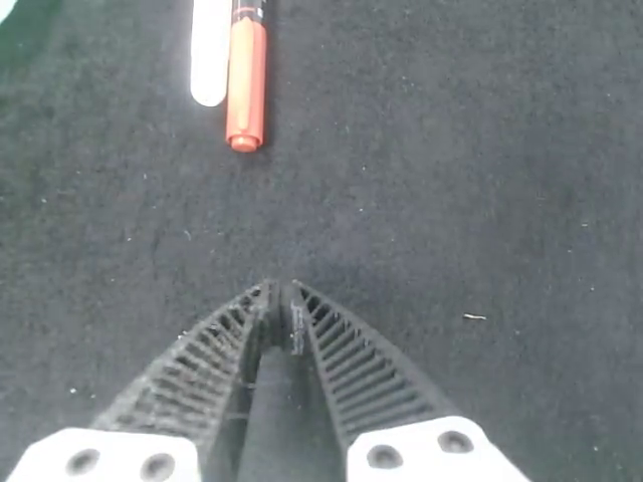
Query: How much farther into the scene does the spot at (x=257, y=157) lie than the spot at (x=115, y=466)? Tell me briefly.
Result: Roughly 8.0 cm farther from the camera.
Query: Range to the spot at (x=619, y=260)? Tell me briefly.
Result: Roughly 16.2 cm.
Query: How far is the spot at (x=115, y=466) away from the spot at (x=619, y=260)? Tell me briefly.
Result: roughly 16.8 cm
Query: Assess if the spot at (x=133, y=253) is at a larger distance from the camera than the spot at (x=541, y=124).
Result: Nope
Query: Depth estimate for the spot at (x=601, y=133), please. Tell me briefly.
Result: It's about 17.0 cm away.
